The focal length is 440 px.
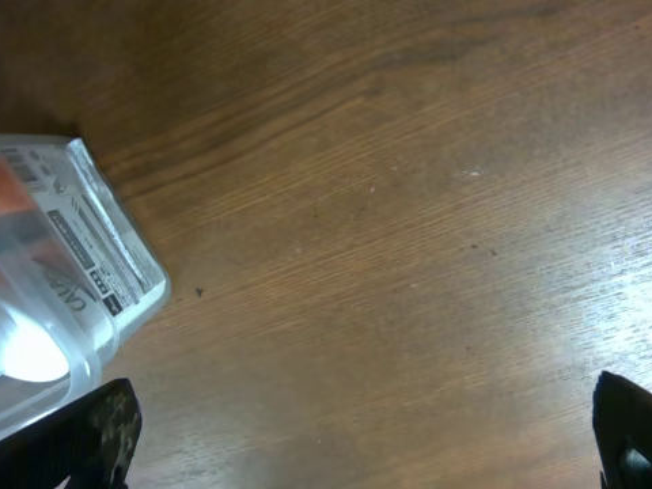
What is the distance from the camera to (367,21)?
0.222m

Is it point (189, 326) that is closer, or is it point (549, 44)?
point (549, 44)

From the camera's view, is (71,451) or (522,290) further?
(522,290)

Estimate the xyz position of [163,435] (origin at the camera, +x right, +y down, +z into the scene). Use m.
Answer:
(-0.112, 0.132, 0.310)

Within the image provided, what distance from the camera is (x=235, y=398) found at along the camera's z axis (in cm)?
29.4

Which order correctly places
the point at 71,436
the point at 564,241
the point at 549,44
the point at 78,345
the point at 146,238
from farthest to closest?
1. the point at 146,238
2. the point at 564,241
3. the point at 549,44
4. the point at 78,345
5. the point at 71,436

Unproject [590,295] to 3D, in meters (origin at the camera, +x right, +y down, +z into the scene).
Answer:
(0.151, 0.029, 0.242)

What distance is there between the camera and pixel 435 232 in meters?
0.245

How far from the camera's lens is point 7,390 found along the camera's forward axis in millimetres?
195

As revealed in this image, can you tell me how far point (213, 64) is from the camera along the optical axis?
23.9 centimetres

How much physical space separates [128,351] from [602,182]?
30.3 cm

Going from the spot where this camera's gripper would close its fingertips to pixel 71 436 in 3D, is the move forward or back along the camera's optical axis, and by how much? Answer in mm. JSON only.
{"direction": "back", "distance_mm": 19}

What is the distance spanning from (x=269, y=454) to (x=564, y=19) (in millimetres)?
312

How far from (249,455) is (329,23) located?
0.276 meters

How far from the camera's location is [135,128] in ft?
0.834

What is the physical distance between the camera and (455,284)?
252 mm

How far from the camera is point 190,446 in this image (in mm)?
310

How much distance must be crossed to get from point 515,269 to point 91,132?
25.5 centimetres

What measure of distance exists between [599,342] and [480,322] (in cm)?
7.1

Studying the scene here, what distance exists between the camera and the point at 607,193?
22.6cm

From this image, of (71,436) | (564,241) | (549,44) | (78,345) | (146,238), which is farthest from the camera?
(146,238)

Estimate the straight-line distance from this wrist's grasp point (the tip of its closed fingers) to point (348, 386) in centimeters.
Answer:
19.3

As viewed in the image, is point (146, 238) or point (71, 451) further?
point (146, 238)

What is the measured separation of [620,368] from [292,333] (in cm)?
19.7

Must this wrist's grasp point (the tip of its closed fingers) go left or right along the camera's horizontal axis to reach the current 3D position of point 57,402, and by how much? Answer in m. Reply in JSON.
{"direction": "left", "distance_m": 0.115}

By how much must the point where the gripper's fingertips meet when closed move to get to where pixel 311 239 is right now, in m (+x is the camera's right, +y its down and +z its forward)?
(-0.013, -0.037, 0.162)

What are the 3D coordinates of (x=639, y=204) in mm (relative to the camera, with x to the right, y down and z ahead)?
(168, -21, 225)
